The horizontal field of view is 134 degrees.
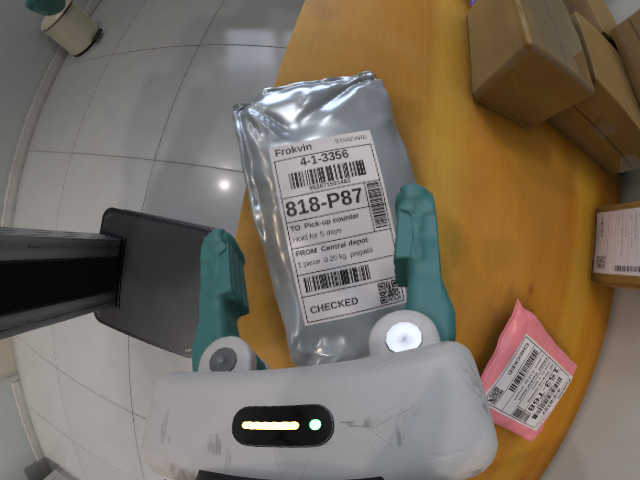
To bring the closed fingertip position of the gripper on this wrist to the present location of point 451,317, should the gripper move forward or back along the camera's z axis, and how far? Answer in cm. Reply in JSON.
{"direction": "back", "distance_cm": 5.8}

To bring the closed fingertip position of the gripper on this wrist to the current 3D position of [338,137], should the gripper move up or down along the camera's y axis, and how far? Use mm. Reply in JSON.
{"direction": "up", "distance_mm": 68}

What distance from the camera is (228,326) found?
8.6cm

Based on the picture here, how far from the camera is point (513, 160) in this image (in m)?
0.229

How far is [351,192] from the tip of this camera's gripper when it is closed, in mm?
76

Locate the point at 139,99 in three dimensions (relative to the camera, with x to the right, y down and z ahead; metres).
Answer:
(-0.843, -0.656, 0.964)

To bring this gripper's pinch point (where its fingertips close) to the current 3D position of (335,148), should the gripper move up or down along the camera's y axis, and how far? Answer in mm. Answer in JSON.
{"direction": "up", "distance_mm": 59}

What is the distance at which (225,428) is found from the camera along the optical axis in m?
0.041

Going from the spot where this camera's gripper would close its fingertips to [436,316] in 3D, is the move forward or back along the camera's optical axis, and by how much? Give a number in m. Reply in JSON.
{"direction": "back", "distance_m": 0.057}

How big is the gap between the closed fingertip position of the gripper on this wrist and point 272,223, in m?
0.073

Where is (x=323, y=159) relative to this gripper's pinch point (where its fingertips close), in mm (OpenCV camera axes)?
(5, -51, 66)

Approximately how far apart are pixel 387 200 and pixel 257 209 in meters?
0.094

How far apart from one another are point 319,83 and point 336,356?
8.34 inches

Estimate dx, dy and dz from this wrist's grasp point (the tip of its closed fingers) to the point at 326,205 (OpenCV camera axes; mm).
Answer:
(7, -17, 66)

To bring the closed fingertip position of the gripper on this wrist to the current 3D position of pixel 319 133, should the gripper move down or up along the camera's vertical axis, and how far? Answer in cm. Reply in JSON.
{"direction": "up", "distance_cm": 7.1}

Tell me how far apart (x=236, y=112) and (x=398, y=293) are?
18.7 cm

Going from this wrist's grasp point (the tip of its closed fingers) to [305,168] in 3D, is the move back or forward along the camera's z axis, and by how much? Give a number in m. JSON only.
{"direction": "forward", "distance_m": 0.066}

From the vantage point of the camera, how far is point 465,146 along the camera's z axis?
0.227 m

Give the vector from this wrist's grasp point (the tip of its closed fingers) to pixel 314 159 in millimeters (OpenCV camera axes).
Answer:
(-1, -51, 66)

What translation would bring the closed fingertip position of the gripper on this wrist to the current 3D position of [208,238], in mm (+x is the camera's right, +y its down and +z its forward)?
(-47, 6, -8)
